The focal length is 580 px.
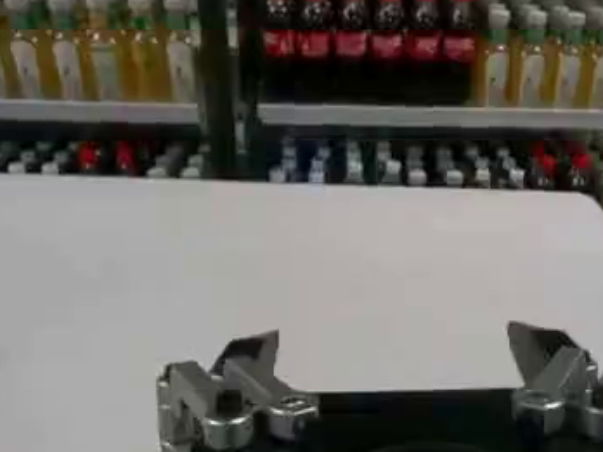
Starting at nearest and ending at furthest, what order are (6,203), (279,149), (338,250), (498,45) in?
(338,250) < (6,203) < (498,45) < (279,149)

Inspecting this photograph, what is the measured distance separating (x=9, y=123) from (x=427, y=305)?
4.196ft

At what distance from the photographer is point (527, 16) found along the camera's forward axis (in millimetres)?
1047

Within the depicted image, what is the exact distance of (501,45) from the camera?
1071 mm

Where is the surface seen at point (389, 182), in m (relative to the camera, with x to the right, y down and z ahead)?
(0.184, -0.090, 1.186)

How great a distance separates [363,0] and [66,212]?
2.332 ft

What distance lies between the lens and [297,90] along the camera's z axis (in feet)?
3.81

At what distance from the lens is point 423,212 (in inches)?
23.83

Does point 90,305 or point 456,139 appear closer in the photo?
point 90,305

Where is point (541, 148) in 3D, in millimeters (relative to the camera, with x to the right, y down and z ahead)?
(542, -176, 1233)

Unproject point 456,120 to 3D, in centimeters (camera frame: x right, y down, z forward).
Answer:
(31.0, -21.1, 111.4)

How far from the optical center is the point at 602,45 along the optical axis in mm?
1053

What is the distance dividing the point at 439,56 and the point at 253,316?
810mm

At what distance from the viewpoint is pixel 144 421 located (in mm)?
370

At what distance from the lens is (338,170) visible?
1.27 metres

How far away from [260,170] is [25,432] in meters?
0.87

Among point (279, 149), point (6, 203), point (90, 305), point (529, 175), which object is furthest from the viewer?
point (279, 149)

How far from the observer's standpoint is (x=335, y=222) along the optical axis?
591 mm

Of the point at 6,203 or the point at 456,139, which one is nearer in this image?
the point at 6,203

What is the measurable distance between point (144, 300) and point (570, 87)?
961mm

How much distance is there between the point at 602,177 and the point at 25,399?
1141 mm

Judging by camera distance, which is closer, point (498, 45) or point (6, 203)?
point (6, 203)

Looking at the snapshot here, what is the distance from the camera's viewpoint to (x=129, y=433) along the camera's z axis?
1.189 ft
